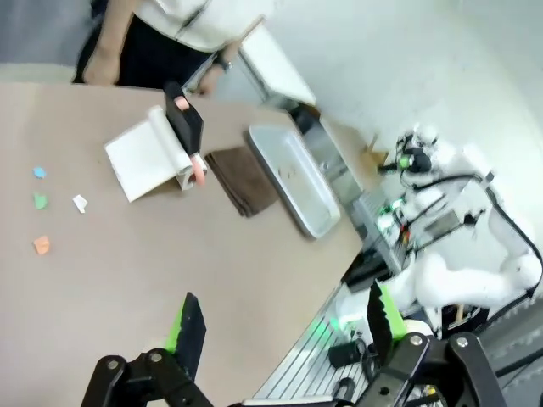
**Estimate the camera's range to the scraps at pixel (39, 202). Use centimetres.**
30.3 centimeters

**Estimate the camera's range to the table at pixel (170, 262). Use centimetres.**
43.5 centimeters

**Estimate the camera's range to the spot at (404, 393). Use centimetres.**
7.0 centimeters

**Estimate the camera's range to the spot at (375, 61). Use centimetres.**
341.1 centimeters

**Estimate the camera's range to the spot at (92, 231). Use centimetres.**
35.4 centimeters

**Estimate the camera's range to the spot at (131, 108). Use centimetres.**
51.3 centimeters

**which one closer to camera, the spot at (258, 197) or the spot at (349, 135)?**
the spot at (258, 197)

**Tell me the distance from the camera to the spot at (125, 338). Use centimetres.**
32.3 centimeters

